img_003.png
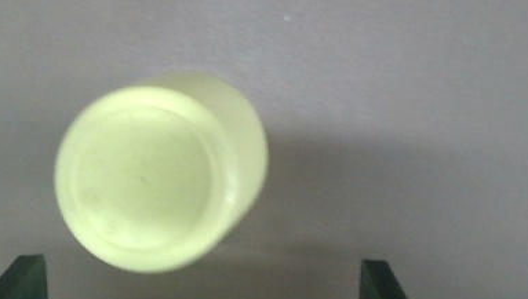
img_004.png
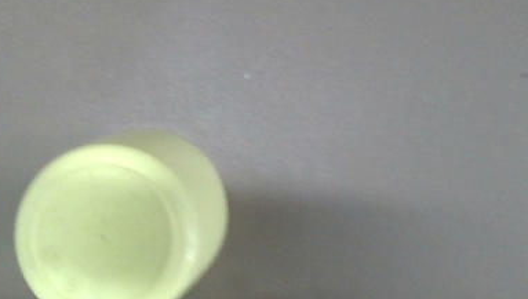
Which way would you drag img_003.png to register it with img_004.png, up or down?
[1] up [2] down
2
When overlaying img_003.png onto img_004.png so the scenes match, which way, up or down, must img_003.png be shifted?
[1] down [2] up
1
